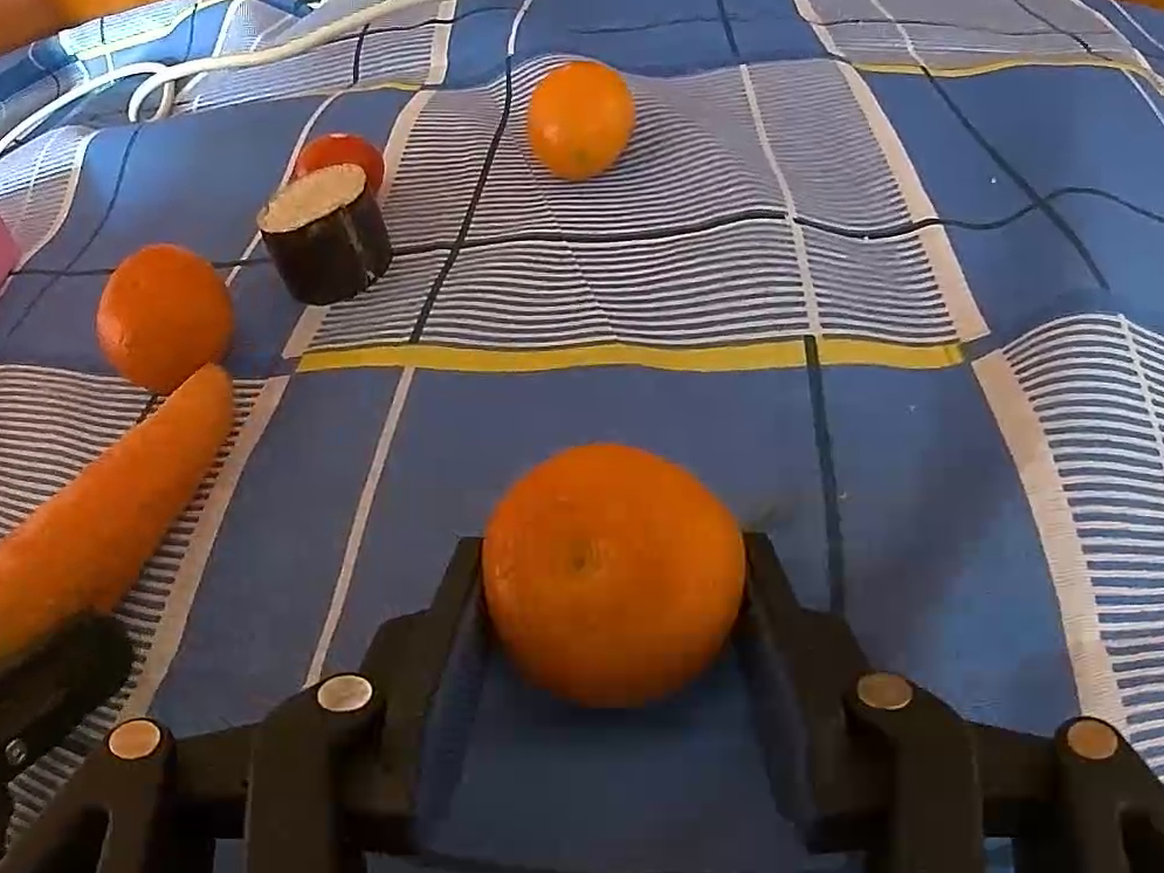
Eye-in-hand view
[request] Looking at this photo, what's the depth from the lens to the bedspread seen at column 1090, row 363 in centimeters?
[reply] 13.0
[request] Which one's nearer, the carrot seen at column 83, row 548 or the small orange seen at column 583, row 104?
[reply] carrot
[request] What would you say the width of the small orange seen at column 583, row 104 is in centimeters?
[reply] 3.5
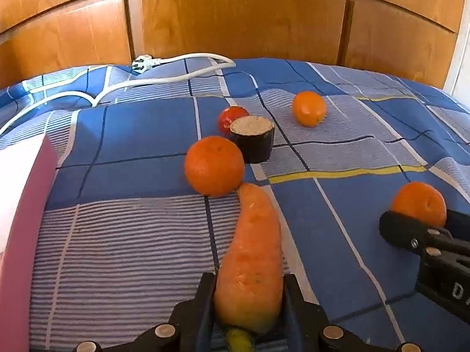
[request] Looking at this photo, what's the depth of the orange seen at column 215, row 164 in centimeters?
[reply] 15.7
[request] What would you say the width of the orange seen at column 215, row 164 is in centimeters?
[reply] 3.8
